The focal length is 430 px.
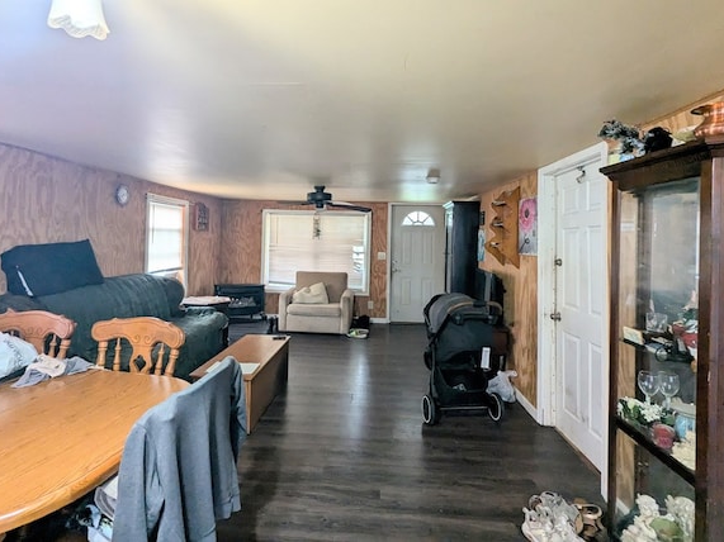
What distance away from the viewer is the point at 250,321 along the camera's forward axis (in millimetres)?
7370

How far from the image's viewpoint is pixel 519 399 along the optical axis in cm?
404

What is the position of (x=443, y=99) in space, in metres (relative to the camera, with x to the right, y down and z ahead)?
(0.36, -0.75, 1.90)

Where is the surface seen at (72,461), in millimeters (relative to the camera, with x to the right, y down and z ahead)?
(-774, 510, 1131)

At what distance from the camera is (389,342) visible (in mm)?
6319

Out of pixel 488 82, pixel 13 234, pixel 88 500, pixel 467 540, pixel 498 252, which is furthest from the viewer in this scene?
pixel 498 252

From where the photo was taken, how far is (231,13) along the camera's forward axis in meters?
1.19

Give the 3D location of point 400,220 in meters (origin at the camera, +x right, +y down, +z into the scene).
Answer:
(0.68, -0.90, 7.76)

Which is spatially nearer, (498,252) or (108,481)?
(108,481)

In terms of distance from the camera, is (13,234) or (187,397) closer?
(187,397)

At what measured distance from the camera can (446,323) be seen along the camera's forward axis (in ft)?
11.5

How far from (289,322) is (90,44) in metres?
5.49

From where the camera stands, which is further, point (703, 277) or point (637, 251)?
point (637, 251)

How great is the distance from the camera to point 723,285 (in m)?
1.35

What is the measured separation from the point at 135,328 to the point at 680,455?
2.30m

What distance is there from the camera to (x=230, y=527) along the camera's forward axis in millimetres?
2090

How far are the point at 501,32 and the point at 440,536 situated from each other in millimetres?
2151

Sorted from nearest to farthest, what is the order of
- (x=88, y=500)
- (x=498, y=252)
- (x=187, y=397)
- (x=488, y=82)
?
(x=187, y=397) < (x=88, y=500) < (x=488, y=82) < (x=498, y=252)

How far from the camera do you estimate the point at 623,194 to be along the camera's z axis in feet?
6.24

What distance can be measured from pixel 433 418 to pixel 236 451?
2062 mm

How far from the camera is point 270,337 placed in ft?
14.4

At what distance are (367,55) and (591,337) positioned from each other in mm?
2419

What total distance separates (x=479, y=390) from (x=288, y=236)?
510cm
